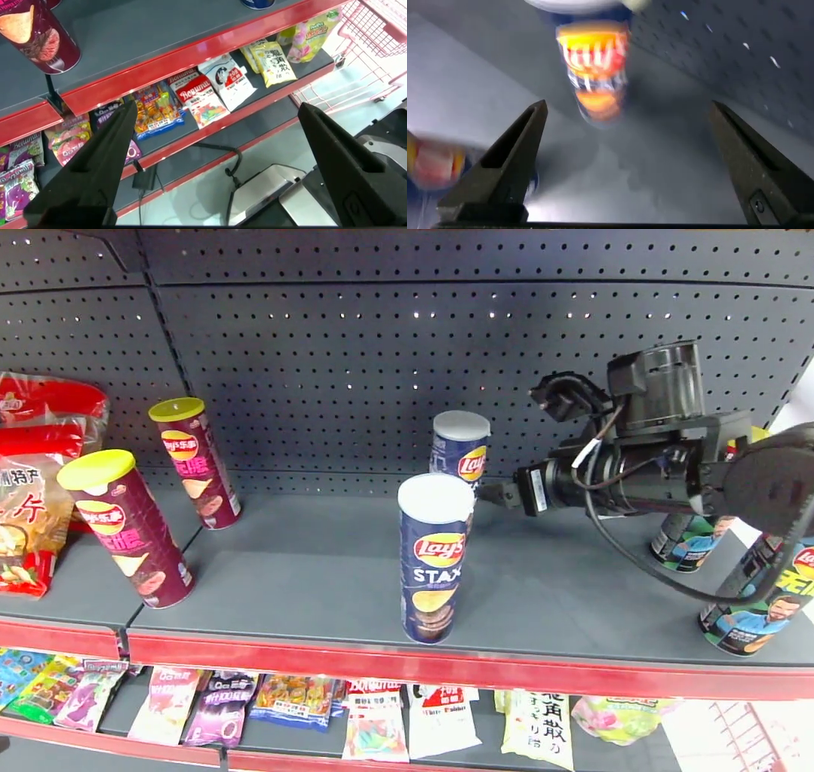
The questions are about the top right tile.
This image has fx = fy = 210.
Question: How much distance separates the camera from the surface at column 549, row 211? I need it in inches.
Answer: That's 9.7 in.

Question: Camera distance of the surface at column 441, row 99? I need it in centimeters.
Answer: About 30.2 cm from the camera.

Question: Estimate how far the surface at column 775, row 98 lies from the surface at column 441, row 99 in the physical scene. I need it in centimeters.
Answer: roughly 45.3 cm

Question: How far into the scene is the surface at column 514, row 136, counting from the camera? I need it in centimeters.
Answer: The surface at column 514, row 136 sits about 9.7 cm away.

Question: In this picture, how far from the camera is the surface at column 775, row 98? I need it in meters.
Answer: It's 0.254 m away.

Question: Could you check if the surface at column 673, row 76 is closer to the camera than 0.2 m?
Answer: no

